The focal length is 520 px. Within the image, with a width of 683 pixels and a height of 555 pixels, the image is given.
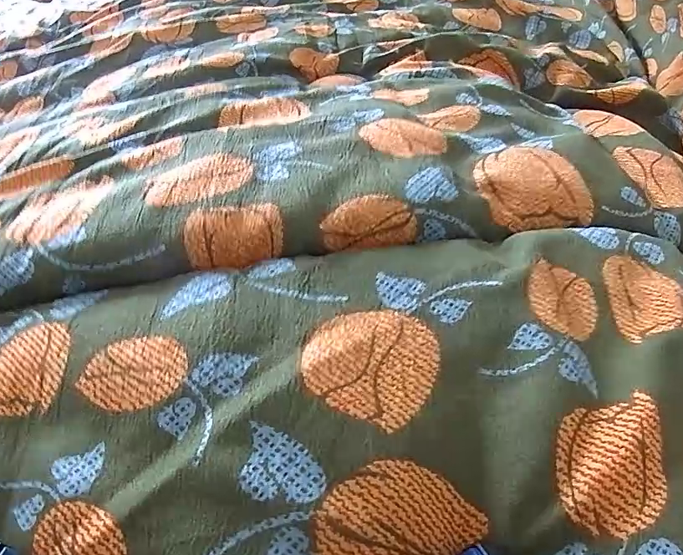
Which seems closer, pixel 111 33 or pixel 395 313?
pixel 395 313

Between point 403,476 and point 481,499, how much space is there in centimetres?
1.8

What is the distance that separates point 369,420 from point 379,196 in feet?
0.274

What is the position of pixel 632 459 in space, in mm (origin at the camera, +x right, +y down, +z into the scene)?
(70, 36, 101)

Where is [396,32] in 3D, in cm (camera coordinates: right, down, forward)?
(4.9, -18.7, 35.9)

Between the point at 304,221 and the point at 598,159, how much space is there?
0.129 m

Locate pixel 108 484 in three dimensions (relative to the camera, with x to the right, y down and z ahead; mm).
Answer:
(-52, 46, 101)

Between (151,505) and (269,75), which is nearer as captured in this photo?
(151,505)

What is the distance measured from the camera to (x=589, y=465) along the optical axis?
3.98 inches

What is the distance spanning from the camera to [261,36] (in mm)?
367

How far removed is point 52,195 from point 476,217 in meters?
0.172

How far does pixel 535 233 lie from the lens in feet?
0.531

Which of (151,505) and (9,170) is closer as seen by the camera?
(151,505)

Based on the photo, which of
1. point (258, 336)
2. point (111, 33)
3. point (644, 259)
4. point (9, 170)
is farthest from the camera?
point (111, 33)

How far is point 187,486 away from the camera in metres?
0.100

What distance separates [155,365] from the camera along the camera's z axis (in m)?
0.126

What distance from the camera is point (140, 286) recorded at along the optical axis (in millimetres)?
160

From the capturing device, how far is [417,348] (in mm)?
127

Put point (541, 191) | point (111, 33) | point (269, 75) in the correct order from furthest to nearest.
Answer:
1. point (111, 33)
2. point (269, 75)
3. point (541, 191)

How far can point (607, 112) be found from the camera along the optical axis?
10.14 inches

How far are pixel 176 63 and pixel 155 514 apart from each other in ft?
1.070

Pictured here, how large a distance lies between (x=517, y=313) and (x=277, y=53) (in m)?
0.268

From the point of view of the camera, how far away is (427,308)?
13.8 cm
